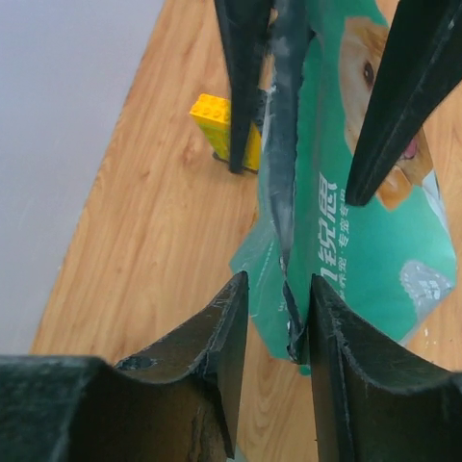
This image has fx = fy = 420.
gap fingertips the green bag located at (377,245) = 8.4 centimeters
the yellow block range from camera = 49.1 centimeters
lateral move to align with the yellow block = Left: 8.4 centimeters
